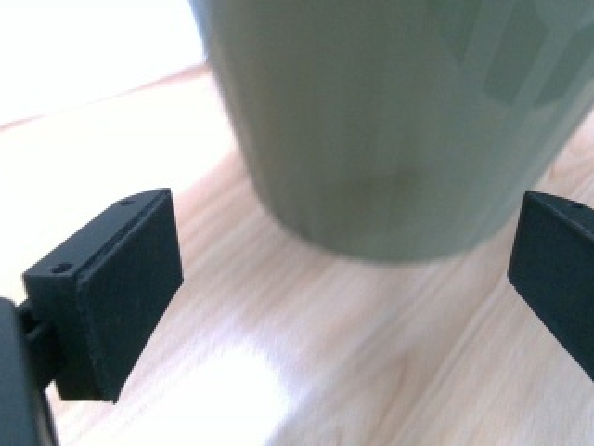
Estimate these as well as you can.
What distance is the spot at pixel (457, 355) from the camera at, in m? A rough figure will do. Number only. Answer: 0.16
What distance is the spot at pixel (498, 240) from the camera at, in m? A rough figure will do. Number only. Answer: 0.20
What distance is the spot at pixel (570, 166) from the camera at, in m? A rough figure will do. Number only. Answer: 0.22
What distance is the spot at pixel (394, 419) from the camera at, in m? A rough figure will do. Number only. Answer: 0.15
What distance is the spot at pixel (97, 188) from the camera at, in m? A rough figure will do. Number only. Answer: 0.24
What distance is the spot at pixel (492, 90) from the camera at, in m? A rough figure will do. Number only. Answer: 0.11
